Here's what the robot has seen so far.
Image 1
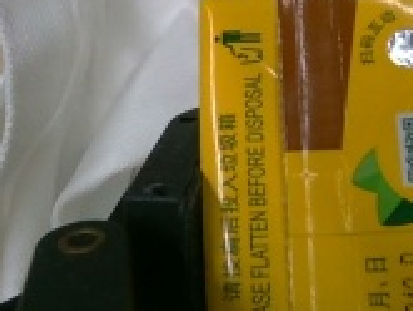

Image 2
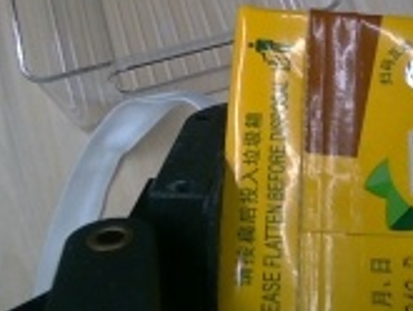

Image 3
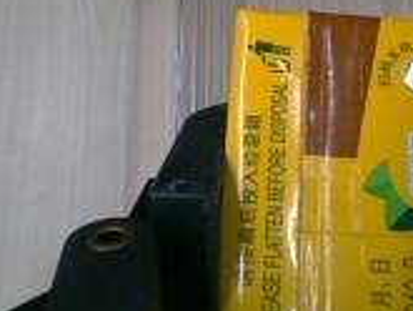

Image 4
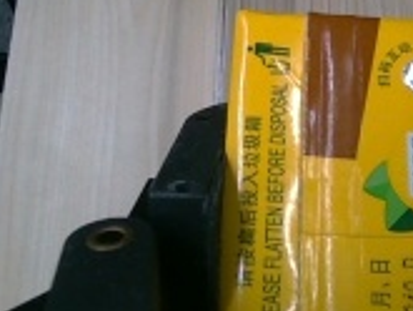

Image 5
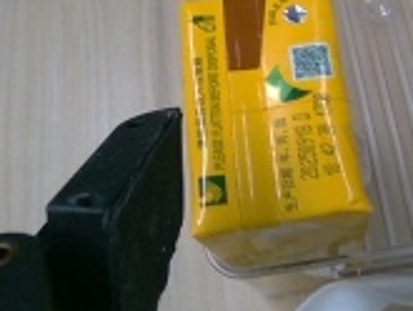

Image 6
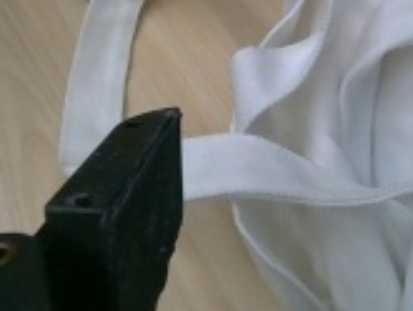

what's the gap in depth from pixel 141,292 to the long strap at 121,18 18.0 centimeters
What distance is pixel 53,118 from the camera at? 24.9 centimeters
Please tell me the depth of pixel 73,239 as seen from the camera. 7.1 centimeters
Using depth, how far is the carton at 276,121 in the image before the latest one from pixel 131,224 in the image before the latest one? 5.9 centimeters
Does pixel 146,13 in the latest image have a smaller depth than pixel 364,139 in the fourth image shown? no
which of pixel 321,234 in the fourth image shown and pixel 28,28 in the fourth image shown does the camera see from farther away pixel 28,28 in the fourth image shown
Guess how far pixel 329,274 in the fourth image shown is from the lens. 6.7 centimeters
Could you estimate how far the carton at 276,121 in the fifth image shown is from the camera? 12.6 centimeters
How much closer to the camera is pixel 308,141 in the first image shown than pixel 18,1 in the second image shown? 28.0 centimeters
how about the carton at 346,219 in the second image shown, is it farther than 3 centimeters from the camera yes
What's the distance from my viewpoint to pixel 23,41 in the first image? 12.8 centimeters
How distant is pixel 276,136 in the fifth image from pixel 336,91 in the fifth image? 1.8 centimeters
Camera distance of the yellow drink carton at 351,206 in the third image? 6.8 centimeters
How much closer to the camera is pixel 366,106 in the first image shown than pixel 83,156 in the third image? 24.9 centimeters
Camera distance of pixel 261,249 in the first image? 7.2 centimeters
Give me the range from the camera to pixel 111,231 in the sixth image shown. 7.0 centimeters
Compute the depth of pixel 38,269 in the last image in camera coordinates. 6.7 centimeters
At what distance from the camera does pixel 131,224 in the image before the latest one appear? 7.6 centimeters
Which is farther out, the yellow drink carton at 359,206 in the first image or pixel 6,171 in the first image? pixel 6,171 in the first image
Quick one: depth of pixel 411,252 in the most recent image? 16.5 centimeters
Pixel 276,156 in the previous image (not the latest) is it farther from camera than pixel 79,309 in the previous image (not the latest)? yes
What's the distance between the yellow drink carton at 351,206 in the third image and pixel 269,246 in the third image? 1.1 centimeters
